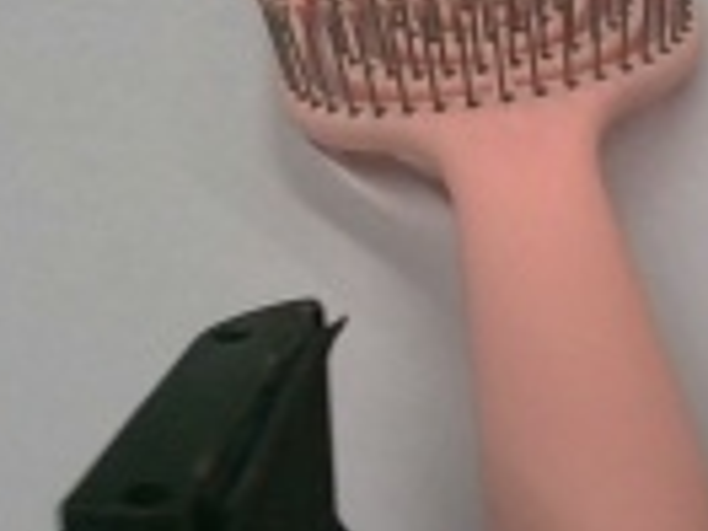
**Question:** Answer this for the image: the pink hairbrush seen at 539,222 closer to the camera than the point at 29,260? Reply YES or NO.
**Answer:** YES

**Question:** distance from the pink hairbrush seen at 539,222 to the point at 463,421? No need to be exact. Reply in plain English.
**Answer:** About 3 cm, straight-line.

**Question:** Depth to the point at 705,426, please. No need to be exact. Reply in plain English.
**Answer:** About 15 cm.

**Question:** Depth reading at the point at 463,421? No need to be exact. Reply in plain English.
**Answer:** About 16 cm.

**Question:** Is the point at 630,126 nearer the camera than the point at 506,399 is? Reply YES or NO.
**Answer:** NO

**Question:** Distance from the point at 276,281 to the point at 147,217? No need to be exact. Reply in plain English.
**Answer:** Somewhere around 3 cm.

